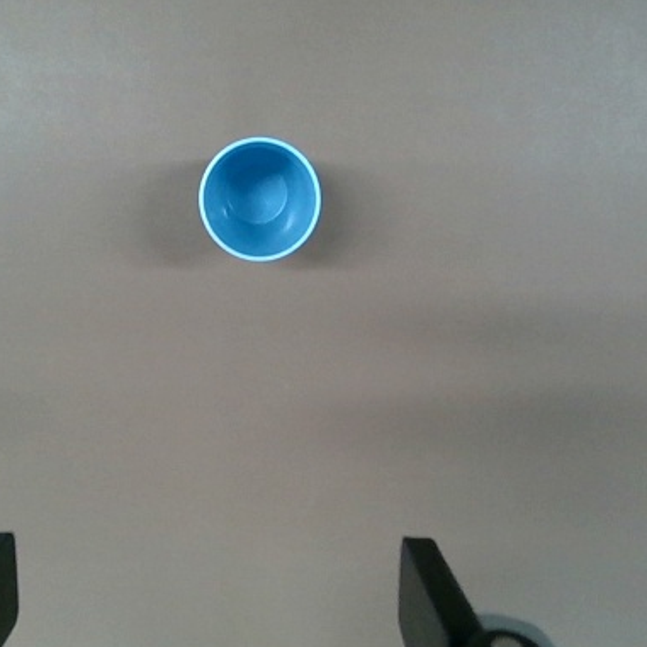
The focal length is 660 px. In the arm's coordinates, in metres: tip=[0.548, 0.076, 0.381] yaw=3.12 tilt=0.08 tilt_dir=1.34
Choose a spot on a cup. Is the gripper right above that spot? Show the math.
Cup: pixel (258, 185)
Where the gripper would land: (246, 296)
Offset right in the image ≈ 0.011 m
Offset up in the image ≈ 0.089 m
Image right, in the arm's axes = (cos(yaw), sin(yaw)) = (cos(3.12), sin(3.12)) = (-1.000, 0.022)
Image up, in the arm's axes = (-sin(yaw), cos(yaw)) = (-0.022, -1.000)
Move = offset right * image right + offset up * image up = 0.011 * (-1.000, 0.022) + 0.089 * (-0.022, -1.000) = (-0.013, -0.089) m
Target = tip + move = (0.548, 0.076) + (-0.013, -0.089) = (0.535, -0.013) m
Distance to move = sqrt((-0.013)^2 + (-0.089)^2) = 0.090 m
Lined up (within 0.02 m)? 0.090 >= 0.02, so no
